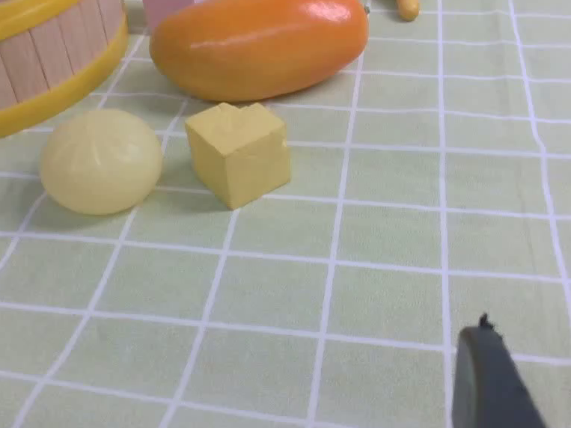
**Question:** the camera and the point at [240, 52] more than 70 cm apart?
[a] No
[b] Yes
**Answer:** a

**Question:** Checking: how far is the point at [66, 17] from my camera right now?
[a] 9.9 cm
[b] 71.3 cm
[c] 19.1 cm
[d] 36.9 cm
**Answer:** d

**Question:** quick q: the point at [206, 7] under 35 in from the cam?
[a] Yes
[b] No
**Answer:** a

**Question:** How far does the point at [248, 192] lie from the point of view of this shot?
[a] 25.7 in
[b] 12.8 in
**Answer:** b

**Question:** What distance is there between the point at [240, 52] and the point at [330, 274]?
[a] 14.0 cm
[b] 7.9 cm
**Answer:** a

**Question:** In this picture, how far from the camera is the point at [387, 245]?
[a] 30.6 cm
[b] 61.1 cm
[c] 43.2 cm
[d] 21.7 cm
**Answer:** a

